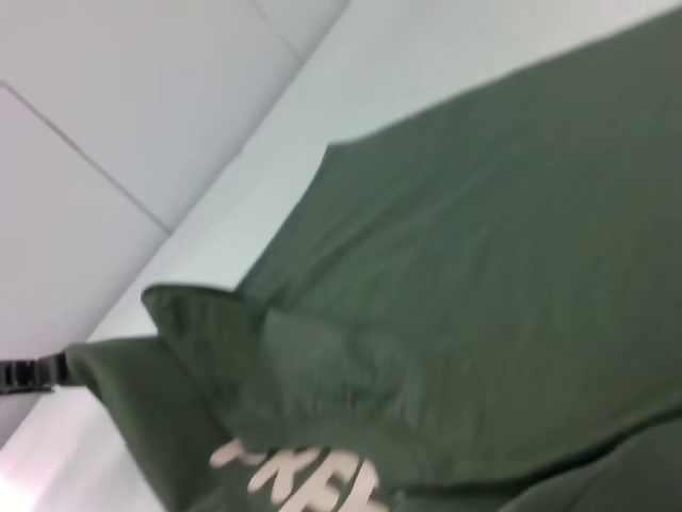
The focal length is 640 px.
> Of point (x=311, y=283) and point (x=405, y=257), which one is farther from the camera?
point (x=311, y=283)
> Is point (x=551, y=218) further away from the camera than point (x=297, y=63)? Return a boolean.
False
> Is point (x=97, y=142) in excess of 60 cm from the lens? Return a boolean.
True
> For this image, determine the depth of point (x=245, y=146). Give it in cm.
101.6
